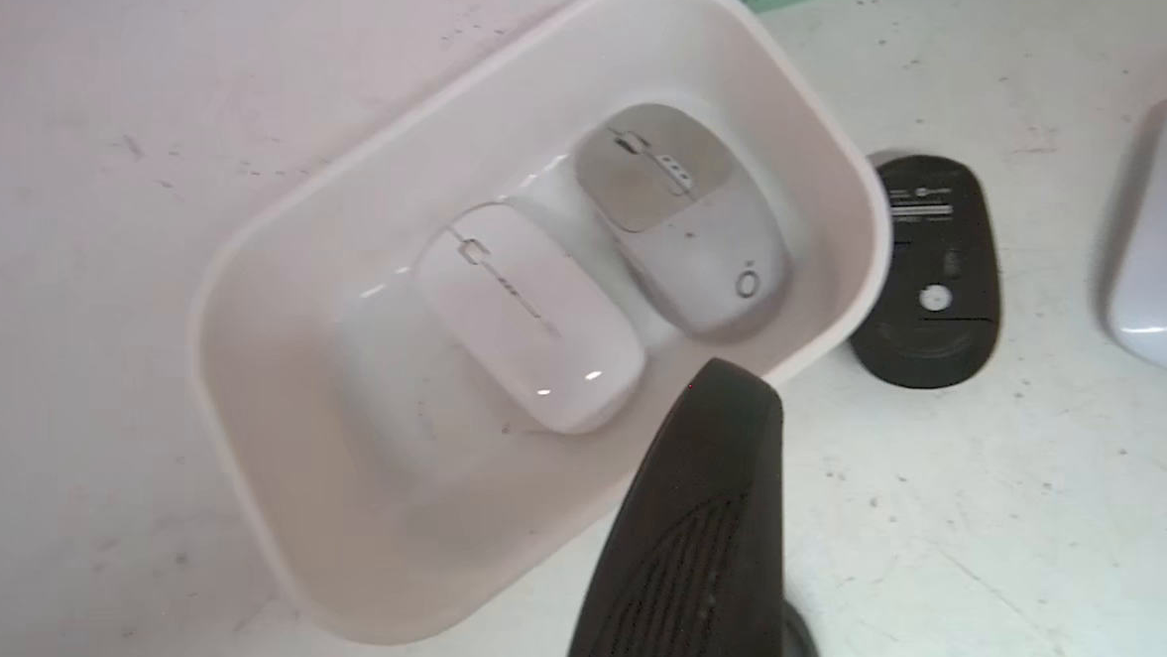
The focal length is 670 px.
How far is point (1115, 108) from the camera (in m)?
0.30
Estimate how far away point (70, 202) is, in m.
0.34
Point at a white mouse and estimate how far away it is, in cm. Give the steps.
Pixel: (518, 301)
Endpoints: (483, 366), (582, 269)
Apparent span = √((582 - 483)² + (366 - 269)²) = 139 px
Actual span ≈ 5.5 cm
Depth = focal length × actual span / apparent span = 670 × 5.5 / 139 = 26.5 cm
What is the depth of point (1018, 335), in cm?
28.6
